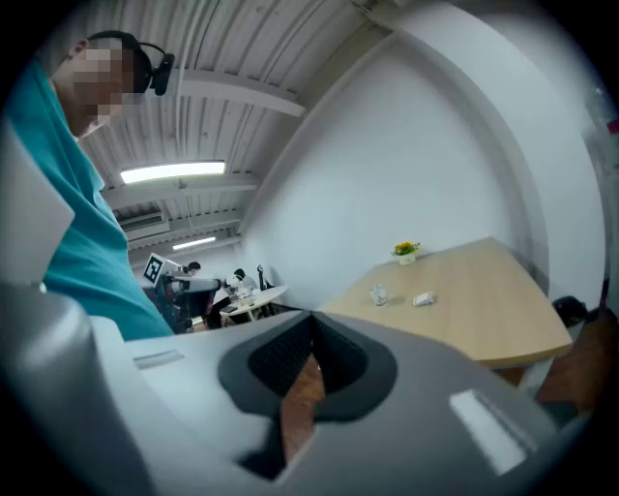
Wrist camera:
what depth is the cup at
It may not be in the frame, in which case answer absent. 22.7 inches.
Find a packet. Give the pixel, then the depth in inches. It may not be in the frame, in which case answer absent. (423, 301), 17.7 inches
